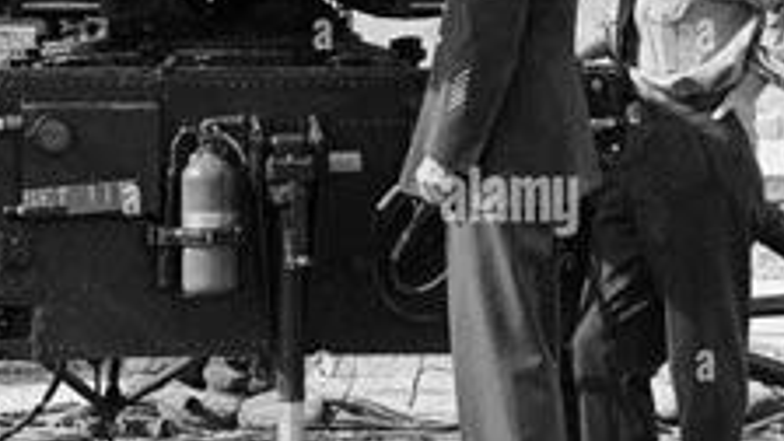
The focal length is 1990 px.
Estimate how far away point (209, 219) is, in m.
4.285
